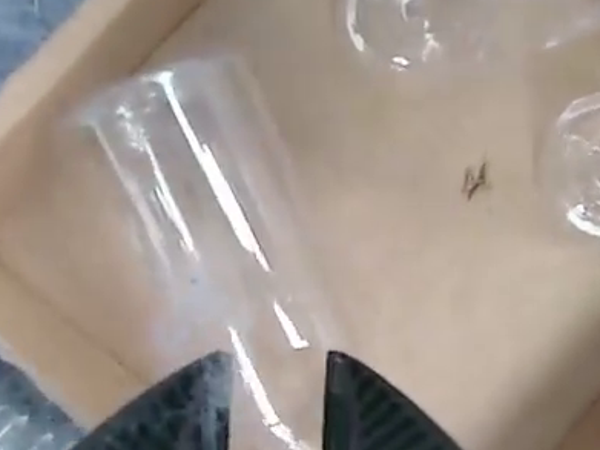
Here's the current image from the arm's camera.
Prompt: How far do you reckon the spot at pixel (x=593, y=255) is from the spot at pixel (x=567, y=51)?
[A] 32 mm
[B] 19 mm
[C] 85 mm
[D] 52 mm
Response: D

Prompt: Do you think the spot at pixel (x=318, y=100) or the spot at pixel (x=168, y=423) is closer to the camera?
[A] the spot at pixel (x=168, y=423)
[B] the spot at pixel (x=318, y=100)
Response: A

Prompt: So how far away from us is the spot at pixel (x=567, y=51) in this picture?
[A] 175 mm
[B] 105 mm
[C] 294 mm
Response: A

Prompt: Tell me how far into the scene the spot at pixel (x=134, y=138) sits, measured from the camera.
[A] 81 mm
[B] 309 mm
[C] 158 mm
Response: C

Prompt: How far are the spot at pixel (x=318, y=100) and the spot at pixel (x=280, y=387) from each other?
[A] 319 mm
[B] 192 mm
[C] 69 mm
[D] 115 mm
Response: C

Prompt: Estimate the distance from the camera to the spot at pixel (x=280, y=387).
[A] 337 mm
[B] 165 mm
[C] 81 mm
Response: B

